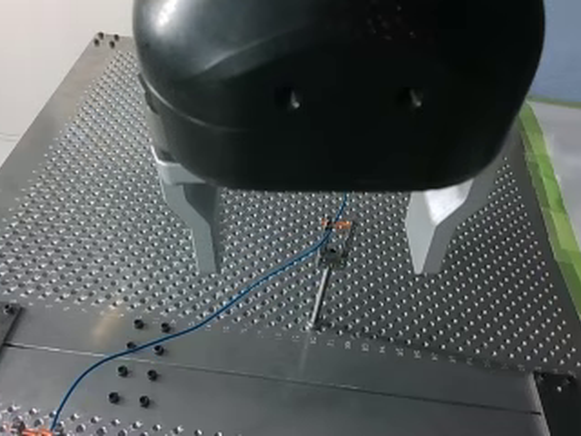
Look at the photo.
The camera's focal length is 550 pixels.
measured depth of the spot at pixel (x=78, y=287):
63.7 centimetres
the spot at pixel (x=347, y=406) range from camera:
57.0 centimetres
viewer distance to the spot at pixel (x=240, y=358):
59.5 centimetres
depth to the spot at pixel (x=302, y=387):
57.8 centimetres
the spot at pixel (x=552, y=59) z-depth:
111.7 centimetres
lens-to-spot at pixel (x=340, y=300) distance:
67.2 centimetres
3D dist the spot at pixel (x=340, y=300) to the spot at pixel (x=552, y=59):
76.0 centimetres
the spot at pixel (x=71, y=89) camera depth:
93.6 centimetres
